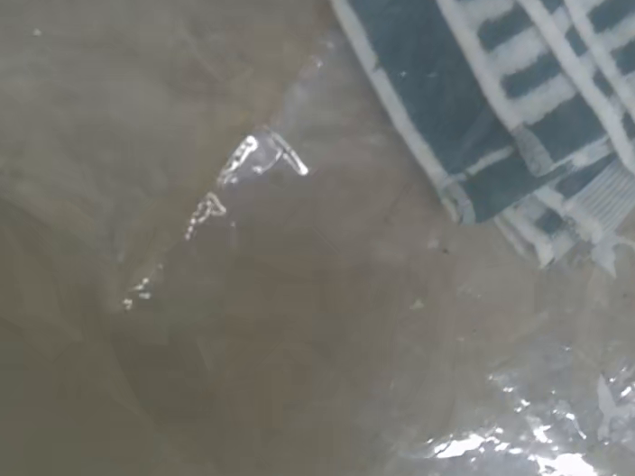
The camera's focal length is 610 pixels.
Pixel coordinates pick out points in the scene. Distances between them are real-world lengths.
Measure how far the spot at 332,152 and the spot at 563,179 are from each other. -> 0.076 m
From where this photo was taken, how far away is the spot at 596,361? -> 0.202 m
camera to the spot at 539,442 distance pls -> 0.190 m
Kindly provide the distance between the spot at 422,325 and the spot at 596,361. -> 0.070 m
How far is the spot at 539,442 to the spot at 159,214? -> 0.132 m
How far into the scene is the spot at 422,325, counting from the camera? -> 0.192 m
